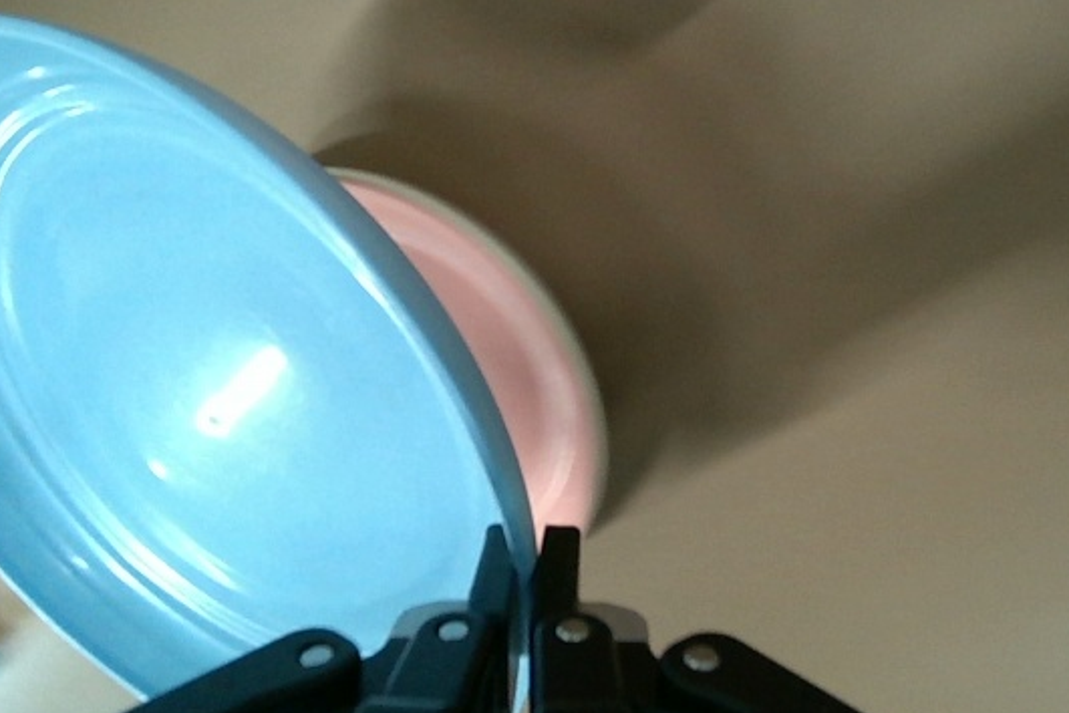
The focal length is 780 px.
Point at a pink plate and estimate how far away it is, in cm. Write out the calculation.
Location: (510, 323)
Opposite edges: (417, 191), (596, 504)
Span in the image = sqrt((596 - 417)^2 + (504 - 191)^2) = 361 px
Actual span: about 13.8 cm
Depth = focal length * actual span / span in the image = 780 * 13.8 / 361 = 29.8 cm
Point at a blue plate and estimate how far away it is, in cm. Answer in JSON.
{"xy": [224, 438], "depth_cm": 18.5}
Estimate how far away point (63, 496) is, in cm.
21.0
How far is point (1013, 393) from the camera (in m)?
0.250
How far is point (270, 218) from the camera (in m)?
0.149
